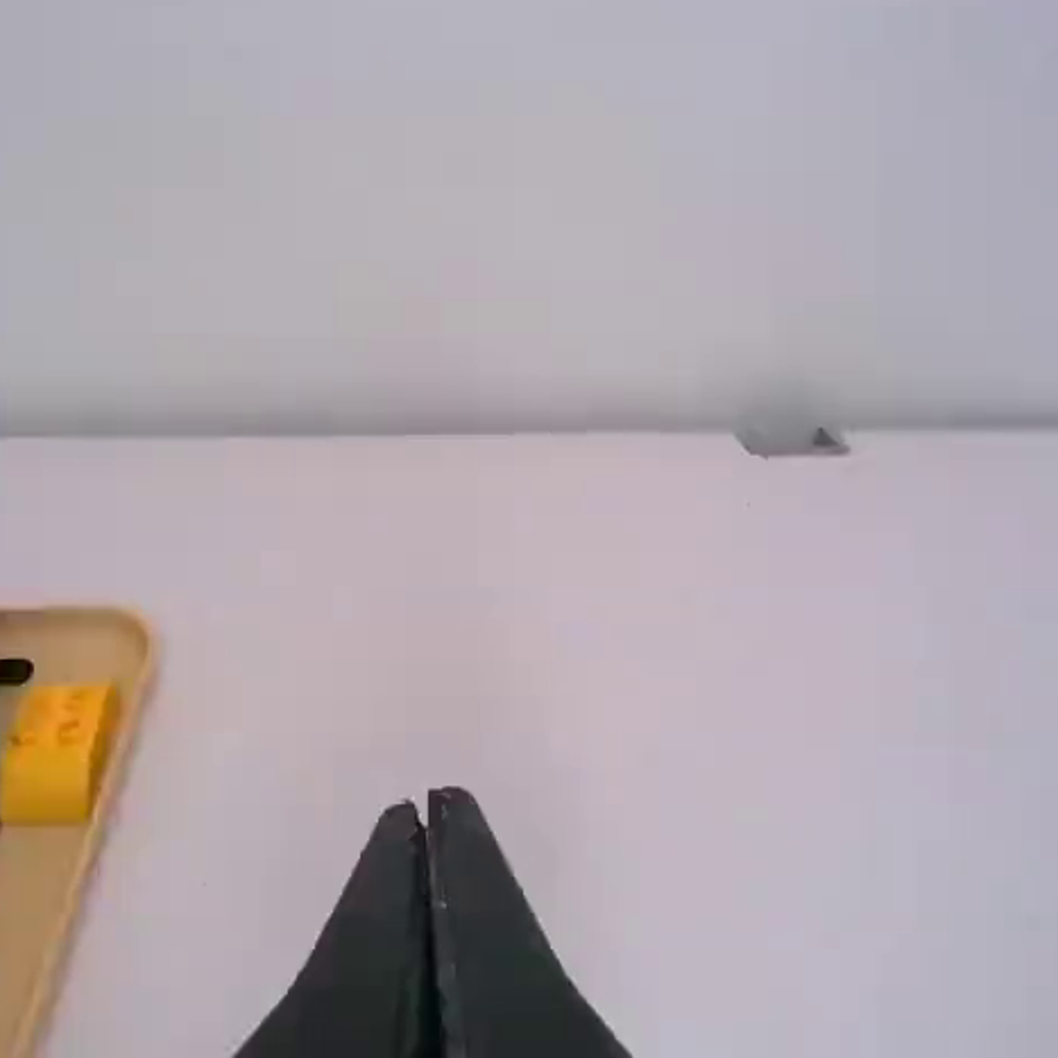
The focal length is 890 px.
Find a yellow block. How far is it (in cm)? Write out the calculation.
Pixel: (57, 753)
Opposite edges: (35, 826), (70, 685)
Span in the image = √((70 - 35)² + (826 - 685)²) = 145 px
Physical span ≈ 5.2 cm
Distance from the camera = focal length × physical span / span in the image = 890 × 5.2 / 145 = 31.9 cm
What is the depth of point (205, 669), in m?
0.381
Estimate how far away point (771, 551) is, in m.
0.458
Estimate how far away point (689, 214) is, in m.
0.526
